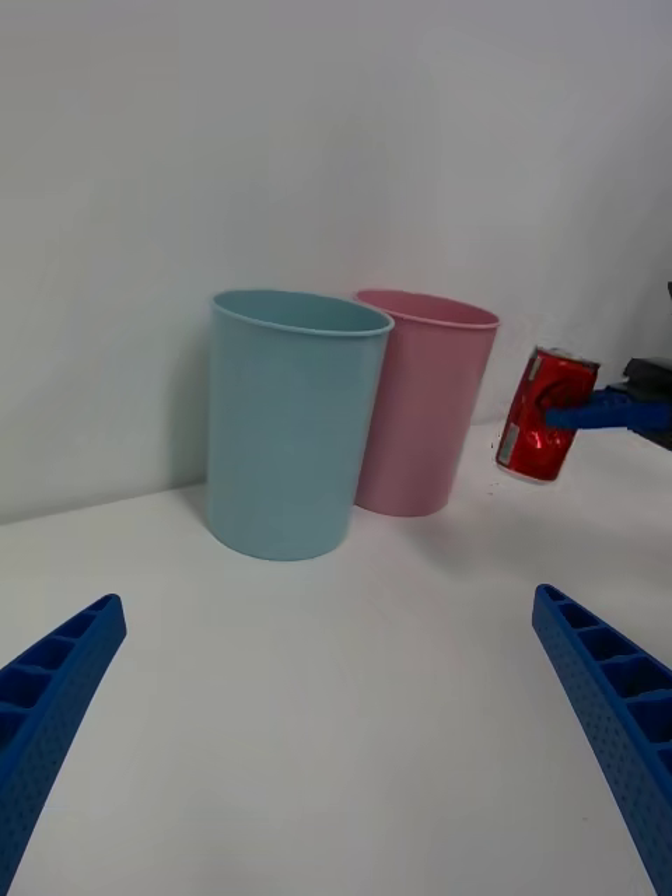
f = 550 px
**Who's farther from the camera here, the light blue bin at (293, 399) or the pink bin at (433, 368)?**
pink bin

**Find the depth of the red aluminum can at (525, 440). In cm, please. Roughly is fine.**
45

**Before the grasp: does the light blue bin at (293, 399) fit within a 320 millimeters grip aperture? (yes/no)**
Yes

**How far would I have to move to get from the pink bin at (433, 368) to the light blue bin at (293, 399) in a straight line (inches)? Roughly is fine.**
7

